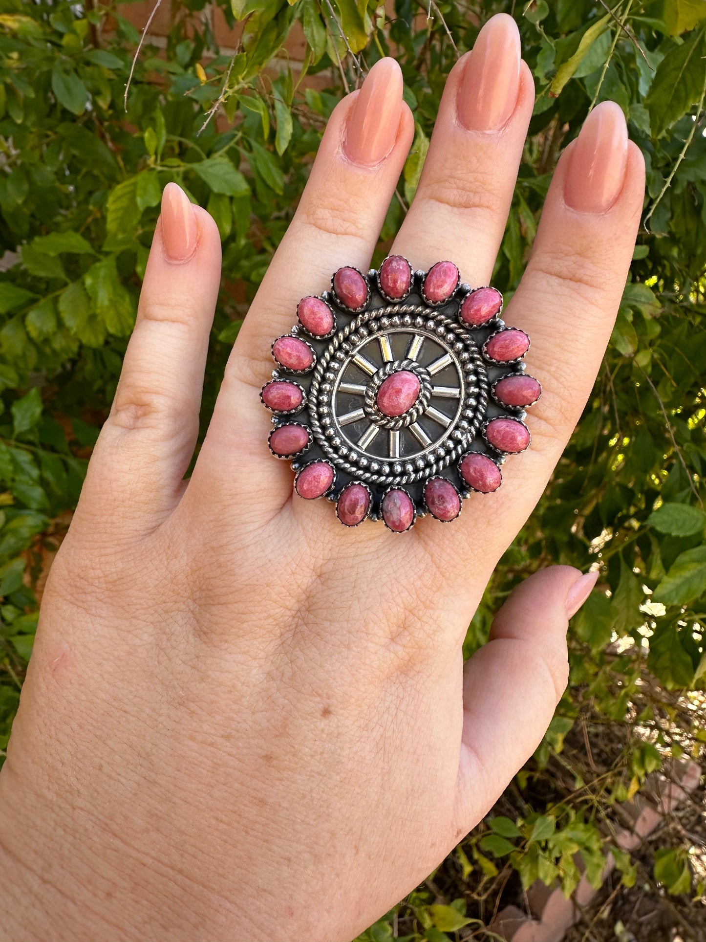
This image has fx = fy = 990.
how wide the ring at 399,393 is?
4.4cm.
